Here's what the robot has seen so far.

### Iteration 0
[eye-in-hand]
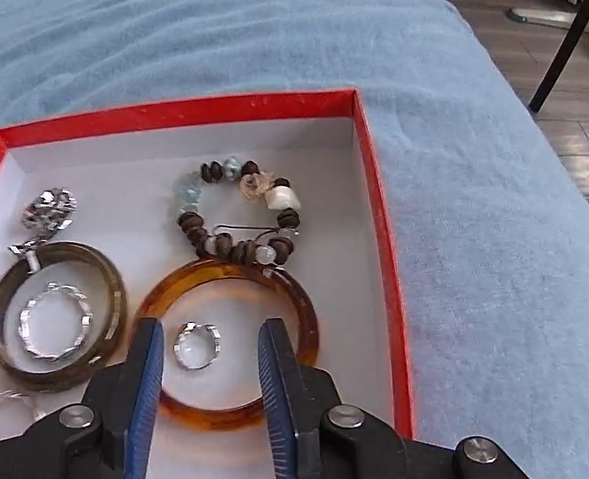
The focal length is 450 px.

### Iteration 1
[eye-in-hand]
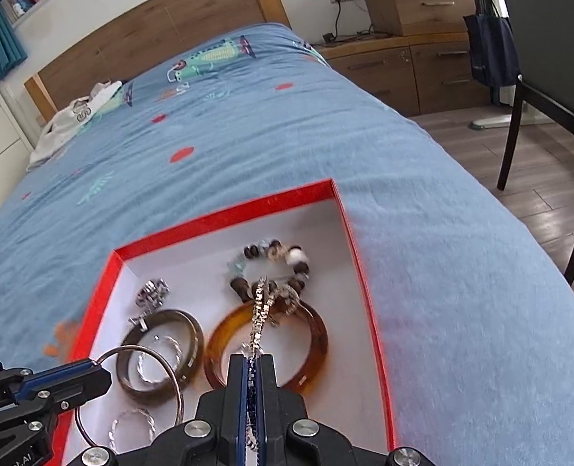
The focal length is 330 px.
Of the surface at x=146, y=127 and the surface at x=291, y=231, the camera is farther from the surface at x=146, y=127.
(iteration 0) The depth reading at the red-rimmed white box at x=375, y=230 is 17.8 cm.
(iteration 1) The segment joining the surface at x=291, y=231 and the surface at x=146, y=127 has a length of 68.9 cm.
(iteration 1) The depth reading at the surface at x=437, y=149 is 34.9 cm.
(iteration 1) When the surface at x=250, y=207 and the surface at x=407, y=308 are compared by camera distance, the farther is the surface at x=250, y=207.
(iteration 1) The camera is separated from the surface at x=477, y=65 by 113.6 cm.
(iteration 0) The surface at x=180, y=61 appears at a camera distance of 28.4 cm.
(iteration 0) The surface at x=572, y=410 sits 15.8 cm from the camera.
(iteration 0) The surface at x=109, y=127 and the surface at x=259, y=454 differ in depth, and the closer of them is the surface at x=259, y=454.
